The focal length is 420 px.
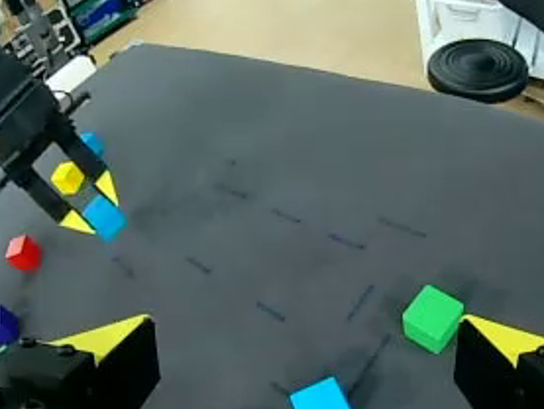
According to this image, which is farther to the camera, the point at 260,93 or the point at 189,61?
the point at 189,61

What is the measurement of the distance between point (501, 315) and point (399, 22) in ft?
7.307

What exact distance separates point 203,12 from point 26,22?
5.052 feet

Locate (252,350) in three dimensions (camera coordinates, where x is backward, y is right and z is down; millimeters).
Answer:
(-302, -17, 111)

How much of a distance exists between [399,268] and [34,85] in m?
0.322

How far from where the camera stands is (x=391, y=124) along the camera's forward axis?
416 millimetres

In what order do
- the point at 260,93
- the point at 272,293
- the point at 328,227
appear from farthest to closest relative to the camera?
1. the point at 260,93
2. the point at 328,227
3. the point at 272,293

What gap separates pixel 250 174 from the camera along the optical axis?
43.5 cm

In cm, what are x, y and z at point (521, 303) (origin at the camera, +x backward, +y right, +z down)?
(-25.0, 17.3, 7.4)

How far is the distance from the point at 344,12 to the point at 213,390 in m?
2.543

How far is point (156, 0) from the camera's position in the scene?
4.088 meters

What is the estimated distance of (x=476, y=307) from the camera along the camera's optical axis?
0.862ft

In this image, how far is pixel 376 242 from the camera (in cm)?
33.0

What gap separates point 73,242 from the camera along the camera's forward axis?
0.457 meters

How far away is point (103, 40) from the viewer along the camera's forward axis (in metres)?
3.748

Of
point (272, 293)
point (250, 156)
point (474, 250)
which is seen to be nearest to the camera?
point (474, 250)

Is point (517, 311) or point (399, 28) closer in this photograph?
point (517, 311)

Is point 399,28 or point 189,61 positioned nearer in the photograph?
point 189,61

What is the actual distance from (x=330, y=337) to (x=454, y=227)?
5.23 inches

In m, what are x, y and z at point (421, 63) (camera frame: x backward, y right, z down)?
(-1.774, 0.690, -0.657)

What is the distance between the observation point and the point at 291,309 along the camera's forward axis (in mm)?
315

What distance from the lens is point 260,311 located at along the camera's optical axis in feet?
1.058

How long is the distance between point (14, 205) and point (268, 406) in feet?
1.710
